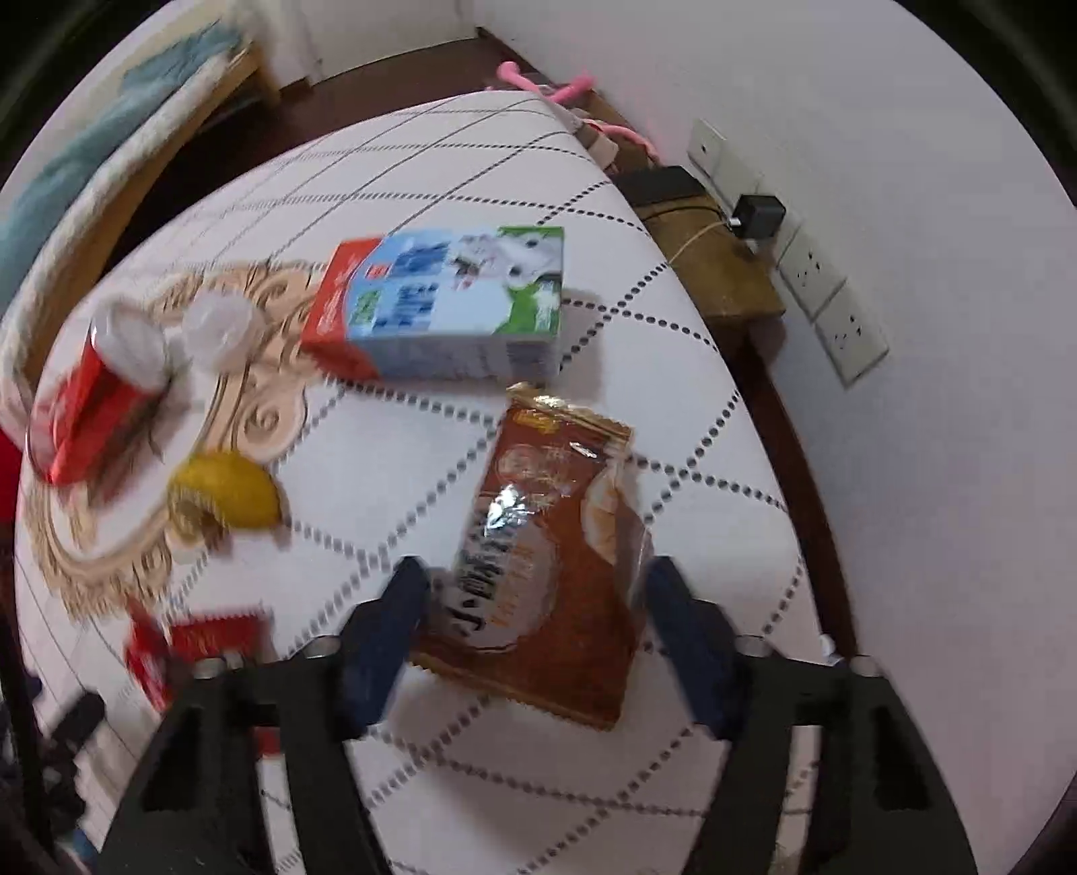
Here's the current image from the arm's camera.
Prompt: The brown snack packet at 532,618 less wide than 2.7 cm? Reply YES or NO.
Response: NO

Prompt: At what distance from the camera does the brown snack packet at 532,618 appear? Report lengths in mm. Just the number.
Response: 90

